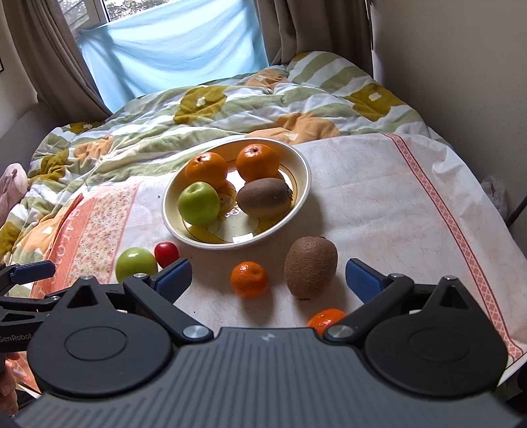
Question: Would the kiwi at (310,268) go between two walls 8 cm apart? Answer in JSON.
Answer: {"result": true}

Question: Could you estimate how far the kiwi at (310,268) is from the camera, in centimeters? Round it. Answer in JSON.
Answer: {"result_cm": 21}

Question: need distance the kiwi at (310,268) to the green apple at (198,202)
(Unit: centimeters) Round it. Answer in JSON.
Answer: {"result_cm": 15}

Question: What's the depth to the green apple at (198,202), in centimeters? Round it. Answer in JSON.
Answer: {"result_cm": 28}

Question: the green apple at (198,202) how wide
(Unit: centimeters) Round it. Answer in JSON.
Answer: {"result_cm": 5}

